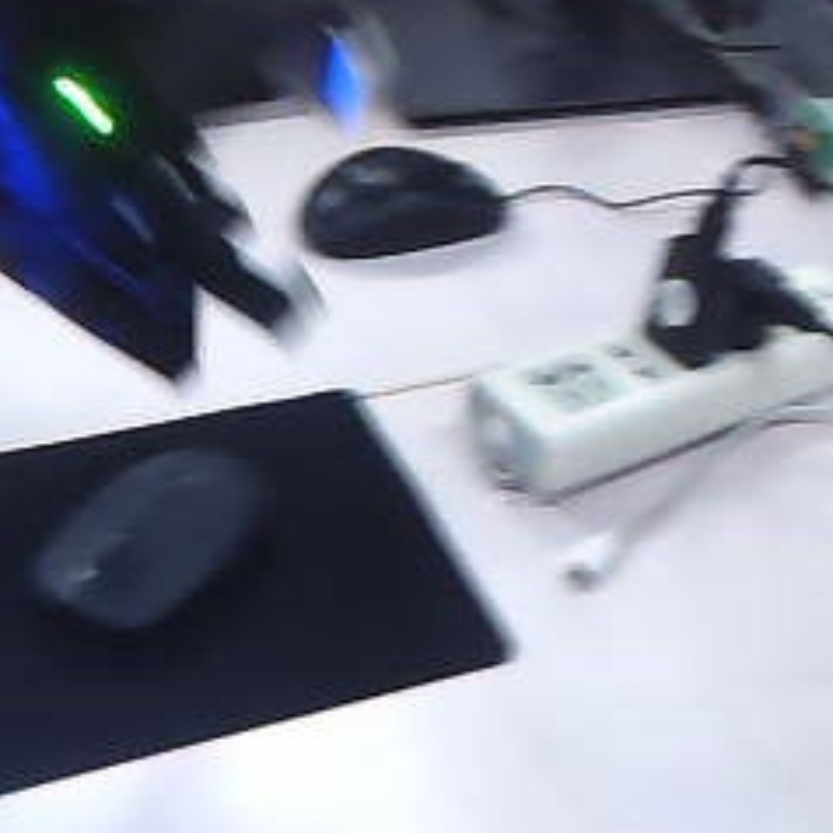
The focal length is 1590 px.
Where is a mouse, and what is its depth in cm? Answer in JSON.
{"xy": [393, 201], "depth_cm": 78.4}
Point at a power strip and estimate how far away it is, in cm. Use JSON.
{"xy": [565, 421], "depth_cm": 64.0}
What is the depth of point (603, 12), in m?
0.996
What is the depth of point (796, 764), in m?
0.555
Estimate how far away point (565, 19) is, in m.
1.008
